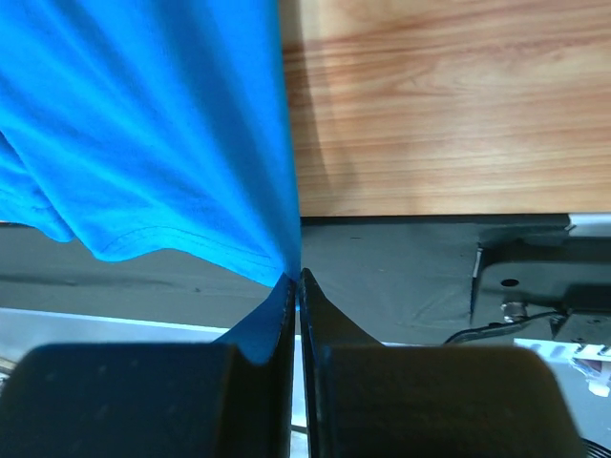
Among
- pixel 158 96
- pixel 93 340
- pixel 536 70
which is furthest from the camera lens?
pixel 93 340

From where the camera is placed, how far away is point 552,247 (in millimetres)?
127

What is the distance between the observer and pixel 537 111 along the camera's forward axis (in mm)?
93

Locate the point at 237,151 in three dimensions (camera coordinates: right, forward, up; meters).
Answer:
(-0.020, 0.114, 0.023)

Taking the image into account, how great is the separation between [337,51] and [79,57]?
0.07m

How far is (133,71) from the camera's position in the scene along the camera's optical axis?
102 millimetres

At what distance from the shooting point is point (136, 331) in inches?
12.12

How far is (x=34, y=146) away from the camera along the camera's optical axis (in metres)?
0.13

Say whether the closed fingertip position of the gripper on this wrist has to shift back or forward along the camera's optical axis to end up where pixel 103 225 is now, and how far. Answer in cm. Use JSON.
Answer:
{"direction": "forward", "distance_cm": 2.0}

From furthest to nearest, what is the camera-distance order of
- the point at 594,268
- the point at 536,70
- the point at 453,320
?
the point at 453,320 > the point at 594,268 > the point at 536,70

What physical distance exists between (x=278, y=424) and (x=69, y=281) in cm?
24.0

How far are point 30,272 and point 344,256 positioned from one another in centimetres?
22.3

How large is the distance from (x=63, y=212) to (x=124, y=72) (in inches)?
3.40

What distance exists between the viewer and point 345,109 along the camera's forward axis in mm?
103

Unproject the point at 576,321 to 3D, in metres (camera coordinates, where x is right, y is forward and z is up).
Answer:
(0.121, 0.161, -0.041)

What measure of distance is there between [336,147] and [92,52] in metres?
0.07

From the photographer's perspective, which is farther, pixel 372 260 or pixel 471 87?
pixel 372 260

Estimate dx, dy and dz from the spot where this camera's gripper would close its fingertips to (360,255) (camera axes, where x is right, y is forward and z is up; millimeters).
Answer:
(26, 9, 8)

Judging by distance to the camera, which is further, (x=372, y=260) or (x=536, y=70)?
(x=372, y=260)

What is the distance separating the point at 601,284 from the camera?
0.14m

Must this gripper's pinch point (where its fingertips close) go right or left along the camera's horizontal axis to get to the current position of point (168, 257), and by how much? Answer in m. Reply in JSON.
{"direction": "left", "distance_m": 0.068}

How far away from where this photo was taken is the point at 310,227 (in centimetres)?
15.1

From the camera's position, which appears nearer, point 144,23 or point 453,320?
point 144,23

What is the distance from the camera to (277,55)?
0.09 metres

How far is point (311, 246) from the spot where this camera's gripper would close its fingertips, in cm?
1.8

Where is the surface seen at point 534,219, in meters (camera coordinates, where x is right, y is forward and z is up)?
(0.078, 0.123, 0.003)

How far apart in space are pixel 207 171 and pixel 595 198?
123mm
